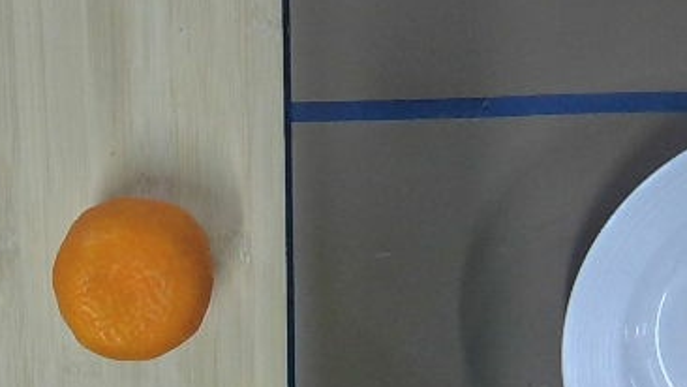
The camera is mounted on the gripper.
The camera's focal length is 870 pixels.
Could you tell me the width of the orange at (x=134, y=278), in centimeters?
6.0 centimeters

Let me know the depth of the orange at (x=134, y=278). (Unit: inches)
12.7 inches

